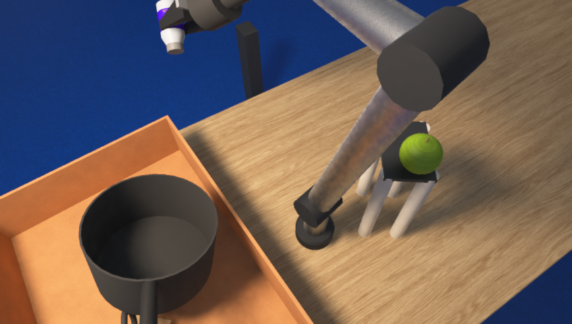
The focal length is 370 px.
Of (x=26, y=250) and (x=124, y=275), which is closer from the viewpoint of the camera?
(x=124, y=275)

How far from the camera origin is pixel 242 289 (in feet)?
2.313

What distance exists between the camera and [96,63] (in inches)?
84.68

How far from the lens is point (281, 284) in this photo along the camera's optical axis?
59.5 centimetres

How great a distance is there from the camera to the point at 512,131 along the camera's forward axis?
91.5cm

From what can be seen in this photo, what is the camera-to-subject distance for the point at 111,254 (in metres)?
0.634

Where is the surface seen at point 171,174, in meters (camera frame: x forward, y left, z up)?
(0.852, 0.264, -0.029)

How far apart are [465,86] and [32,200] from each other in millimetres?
1067

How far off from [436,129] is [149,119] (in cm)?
147.6

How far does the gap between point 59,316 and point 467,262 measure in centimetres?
78.7

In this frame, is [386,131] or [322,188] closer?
[386,131]

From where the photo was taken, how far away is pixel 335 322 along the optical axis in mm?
674

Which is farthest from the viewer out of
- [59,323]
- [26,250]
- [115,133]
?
[115,133]

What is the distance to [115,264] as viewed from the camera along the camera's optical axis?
62.2 cm

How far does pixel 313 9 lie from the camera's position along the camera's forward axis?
241.9 cm

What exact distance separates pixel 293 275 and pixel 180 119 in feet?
4.534

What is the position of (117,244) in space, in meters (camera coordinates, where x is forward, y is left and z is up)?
(0.648, 0.297, -0.145)

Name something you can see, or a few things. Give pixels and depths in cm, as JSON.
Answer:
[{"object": "pot", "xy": [150, 243], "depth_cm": 66.2}]
